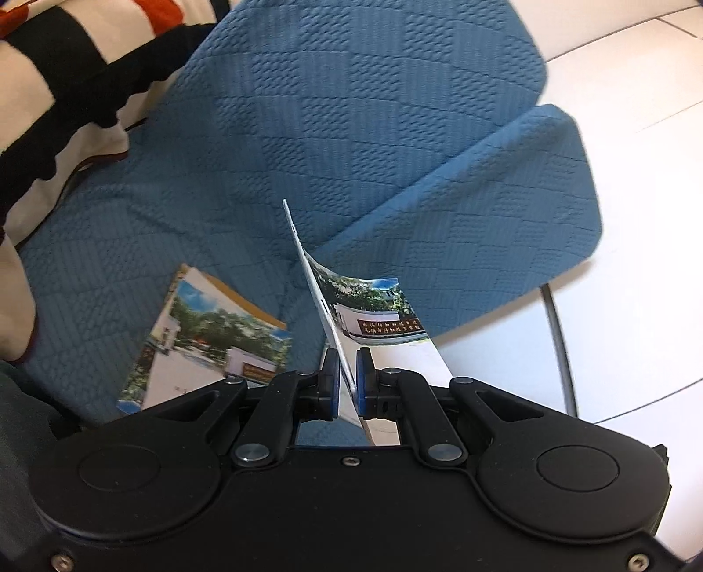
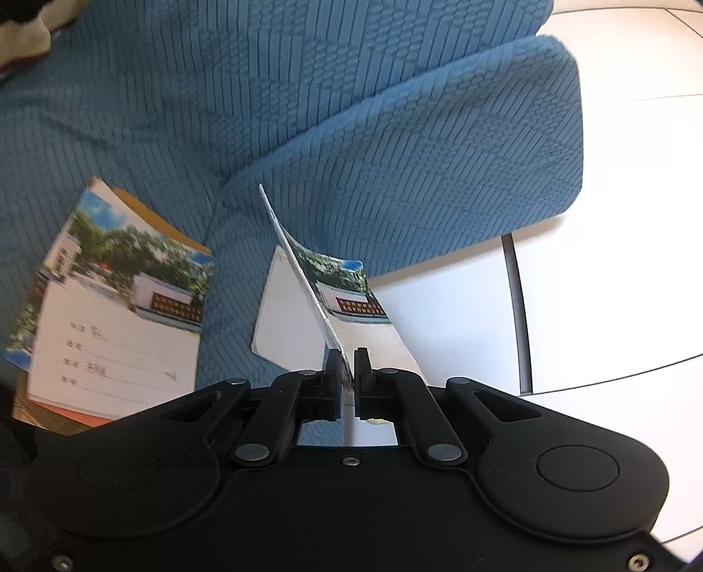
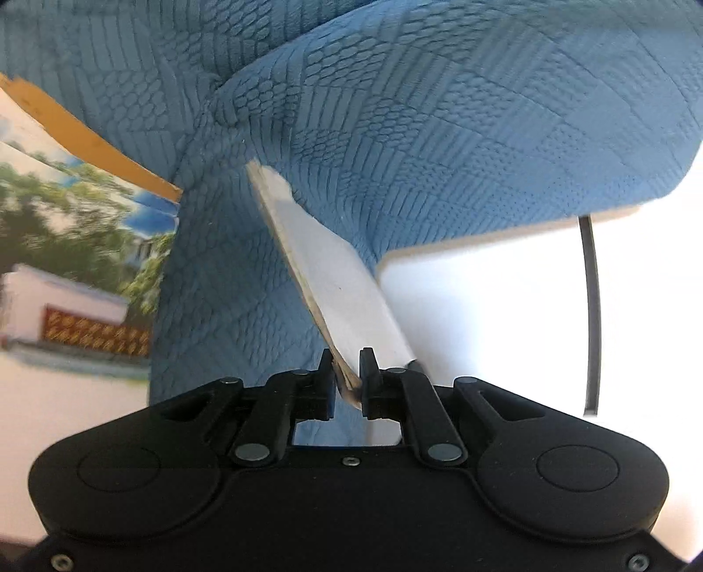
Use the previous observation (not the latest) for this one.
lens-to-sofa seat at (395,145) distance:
40.6 centimetres.
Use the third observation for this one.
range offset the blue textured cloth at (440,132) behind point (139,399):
17.9 centimetres.
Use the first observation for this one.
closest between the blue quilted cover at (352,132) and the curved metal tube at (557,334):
The blue quilted cover.
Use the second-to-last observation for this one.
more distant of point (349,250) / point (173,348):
Point (349,250).
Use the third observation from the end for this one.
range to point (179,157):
43.6 centimetres.
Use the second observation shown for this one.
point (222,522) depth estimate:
3.9 centimetres.
